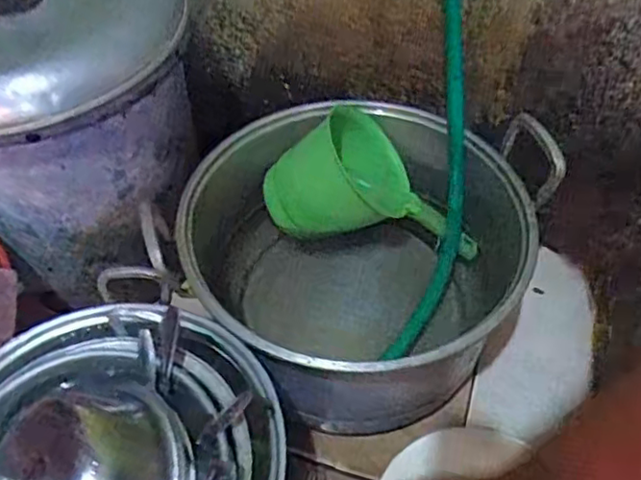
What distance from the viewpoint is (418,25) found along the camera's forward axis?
0.733 metres

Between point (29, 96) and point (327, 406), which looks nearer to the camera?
point (29, 96)

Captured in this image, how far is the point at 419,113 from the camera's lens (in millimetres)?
732

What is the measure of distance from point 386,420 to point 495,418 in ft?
0.464

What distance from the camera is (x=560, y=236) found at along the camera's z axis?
2.765ft

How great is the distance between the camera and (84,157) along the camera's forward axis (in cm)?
61.6

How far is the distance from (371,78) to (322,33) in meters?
0.082

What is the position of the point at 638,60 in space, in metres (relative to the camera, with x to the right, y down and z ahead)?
(0.330, -0.187, 0.679)

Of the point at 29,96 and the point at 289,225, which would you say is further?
the point at 289,225

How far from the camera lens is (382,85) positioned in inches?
32.21

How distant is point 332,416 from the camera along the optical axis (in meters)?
0.658

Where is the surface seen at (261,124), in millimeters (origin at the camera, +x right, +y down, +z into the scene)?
(-67, -131, 734)

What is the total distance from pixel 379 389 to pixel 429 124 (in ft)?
1.008

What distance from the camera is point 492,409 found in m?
0.747

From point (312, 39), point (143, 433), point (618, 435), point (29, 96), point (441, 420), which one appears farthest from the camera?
point (312, 39)

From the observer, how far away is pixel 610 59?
68.9 centimetres

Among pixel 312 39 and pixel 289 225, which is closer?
pixel 289 225

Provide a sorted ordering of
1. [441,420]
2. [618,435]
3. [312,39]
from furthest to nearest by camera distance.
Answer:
[312,39] > [441,420] > [618,435]

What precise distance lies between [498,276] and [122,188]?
42.5cm

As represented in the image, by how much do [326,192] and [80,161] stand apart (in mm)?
249

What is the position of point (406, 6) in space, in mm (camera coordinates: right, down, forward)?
(96, -261, 726)

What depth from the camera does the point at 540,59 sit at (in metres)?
0.719
